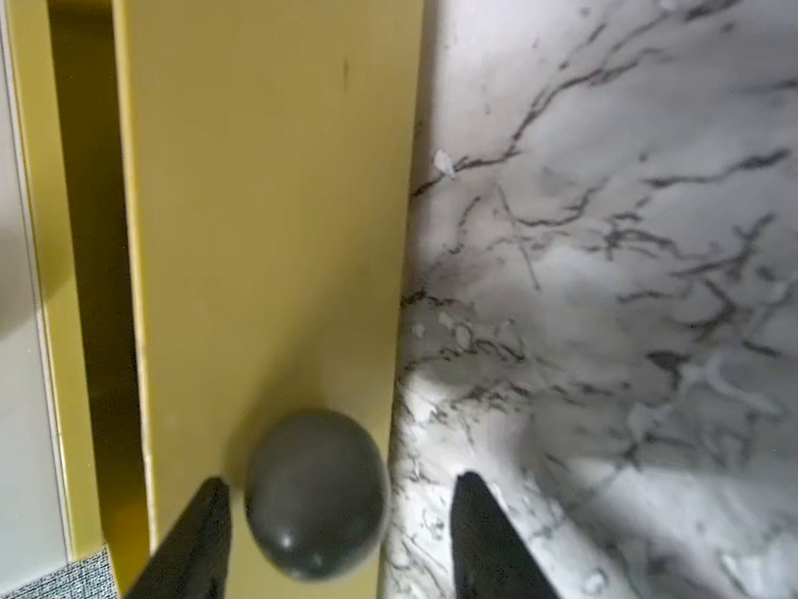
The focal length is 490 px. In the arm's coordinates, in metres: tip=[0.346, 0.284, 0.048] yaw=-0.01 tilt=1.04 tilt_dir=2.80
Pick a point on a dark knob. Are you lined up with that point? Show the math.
Dark knob: pixel (317, 495)
Where the gripper would land if lowered straight down: (332, 512)
Gap right in the image ~ 0.008 m (as if seen from straight overhead; perspective puts the point's pixel left of the landing spot)
Gap up in the image ~ 0.011 m
Image right, in the arm's axes = (cos(yaw), sin(yaw)) = (cos(-0.01), sin(-0.01)) = (1.000, -0.010)
Image up, in the arm's axes = (-sin(yaw), cos(yaw)) = (0.010, 1.000)
Move = gap right * image right + gap up * image up = 0.008 * (1.000, -0.010) + 0.011 * (0.010, 1.000) = (0.008, 0.011) m
Target = tip + move = (0.346, 0.284) + (0.008, 0.011) = (0.354, 0.295) m
Distance to move = sqrt(0.008**2 + 0.011**2) = 0.014 m
Lined up (within 0.02 m)? 0.014 < 0.02, so yes
